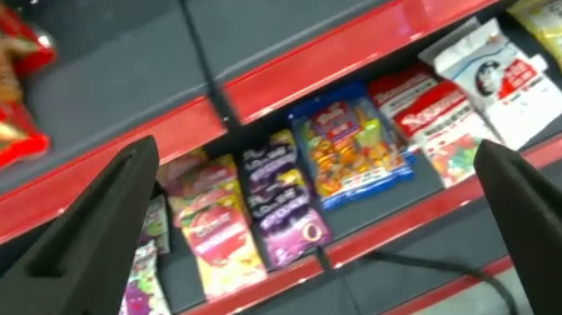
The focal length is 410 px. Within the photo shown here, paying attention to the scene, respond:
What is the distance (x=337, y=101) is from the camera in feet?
2.61

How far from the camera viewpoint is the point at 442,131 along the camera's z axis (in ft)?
2.29

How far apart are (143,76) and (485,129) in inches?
21.93

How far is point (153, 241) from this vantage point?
2.490 feet

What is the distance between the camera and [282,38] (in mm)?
357

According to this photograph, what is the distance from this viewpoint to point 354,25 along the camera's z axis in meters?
0.35

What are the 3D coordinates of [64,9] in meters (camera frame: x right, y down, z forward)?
(-0.277, -0.189, 0.543)

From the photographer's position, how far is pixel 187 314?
70.3 cm

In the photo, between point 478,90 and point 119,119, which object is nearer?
point 119,119

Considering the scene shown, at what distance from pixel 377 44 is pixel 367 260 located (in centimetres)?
79.3

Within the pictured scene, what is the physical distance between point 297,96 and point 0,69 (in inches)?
11.44

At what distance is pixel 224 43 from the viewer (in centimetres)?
38.5

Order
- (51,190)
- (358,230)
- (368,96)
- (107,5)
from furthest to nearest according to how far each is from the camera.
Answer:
(368,96), (358,230), (107,5), (51,190)

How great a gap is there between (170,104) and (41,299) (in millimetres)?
302

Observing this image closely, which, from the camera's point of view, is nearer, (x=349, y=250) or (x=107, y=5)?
(x=107, y=5)

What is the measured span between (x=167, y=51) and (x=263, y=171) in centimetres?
40.6

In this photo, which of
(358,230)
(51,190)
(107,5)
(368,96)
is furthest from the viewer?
(368,96)

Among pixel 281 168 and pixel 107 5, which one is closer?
pixel 107 5

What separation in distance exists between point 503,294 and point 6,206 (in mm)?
1032

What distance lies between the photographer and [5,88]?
0.41m

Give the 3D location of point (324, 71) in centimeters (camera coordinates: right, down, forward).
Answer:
(3.8, -7.3, 35.9)

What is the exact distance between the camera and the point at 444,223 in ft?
3.43

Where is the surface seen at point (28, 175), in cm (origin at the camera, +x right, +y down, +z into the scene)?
(-22.3, 1.7, 36.9)
